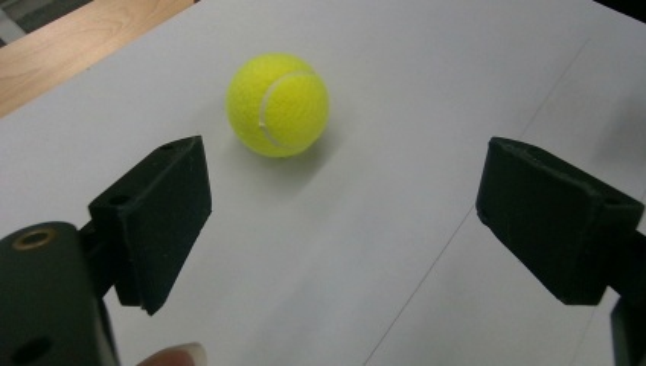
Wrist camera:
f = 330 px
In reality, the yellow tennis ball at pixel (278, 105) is 0.061 m wide.
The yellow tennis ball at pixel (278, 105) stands 0.064 m high.
